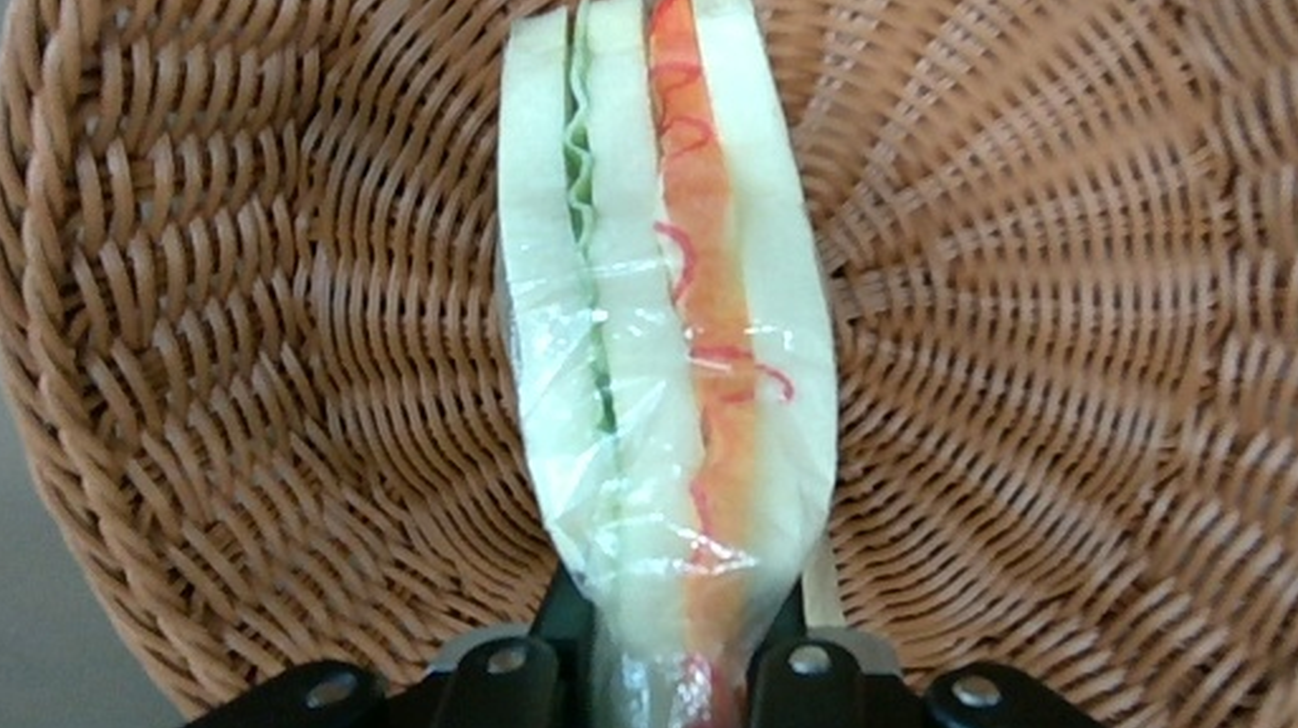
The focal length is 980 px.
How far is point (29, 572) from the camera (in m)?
0.262
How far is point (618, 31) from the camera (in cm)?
16.3
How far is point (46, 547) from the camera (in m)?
0.260
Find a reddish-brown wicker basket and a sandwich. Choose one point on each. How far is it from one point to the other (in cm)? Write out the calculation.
Reddish-brown wicker basket: at (1160, 160), depth ≈ 22.0 cm
Sandwich: at (664, 382), depth ≈ 14.0 cm
Gap across the image ≈ 11.1 cm
Depth gap = 22.0 − 14.0 = 8.0 cm
Total distance = √(gap across the image² + depth gap²) = √(11.1² + 8.0²) = 13.7 cm
